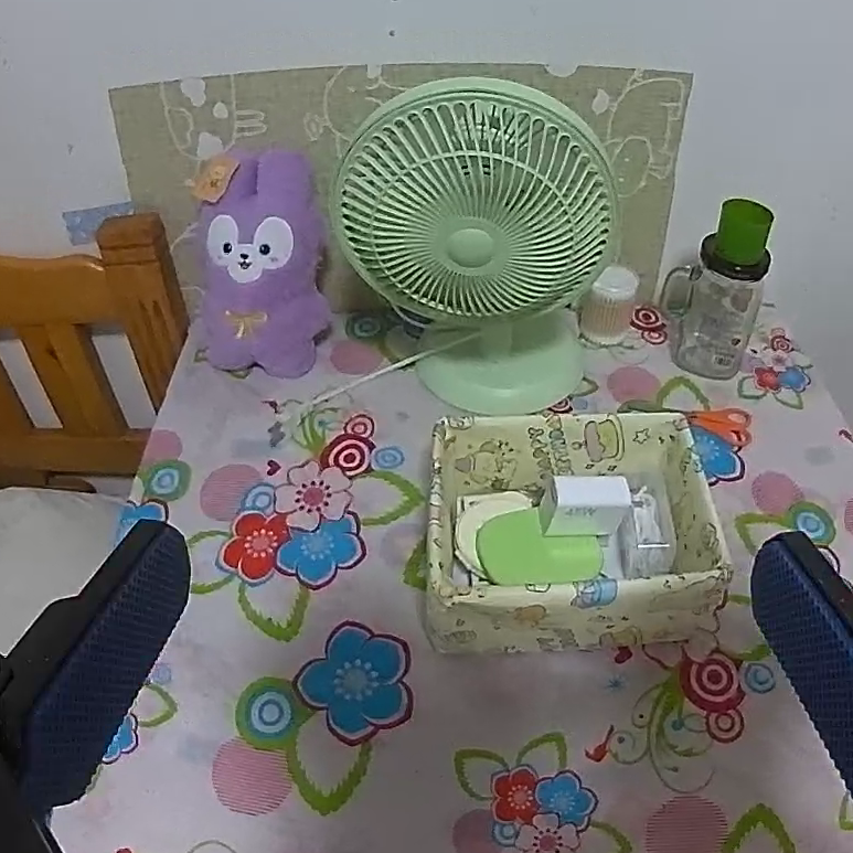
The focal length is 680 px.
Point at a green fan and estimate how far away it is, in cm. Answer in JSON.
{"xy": [472, 205], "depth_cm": 46.0}
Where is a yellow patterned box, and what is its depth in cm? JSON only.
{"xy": [479, 455], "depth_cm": 52.1}
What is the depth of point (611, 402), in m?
0.66
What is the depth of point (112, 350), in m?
0.77
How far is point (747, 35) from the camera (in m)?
0.61
